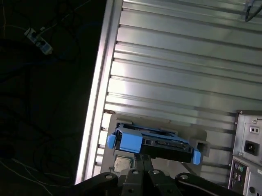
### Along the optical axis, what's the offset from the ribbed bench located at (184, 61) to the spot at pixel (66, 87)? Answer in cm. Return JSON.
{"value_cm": 83.0}

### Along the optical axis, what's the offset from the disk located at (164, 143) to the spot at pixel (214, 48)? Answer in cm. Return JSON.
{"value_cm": 16.3}

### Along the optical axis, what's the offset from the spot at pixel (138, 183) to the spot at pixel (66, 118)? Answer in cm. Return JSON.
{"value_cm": 110.0}

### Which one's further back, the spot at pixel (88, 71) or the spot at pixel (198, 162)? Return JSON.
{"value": "spot at pixel (88, 71)"}

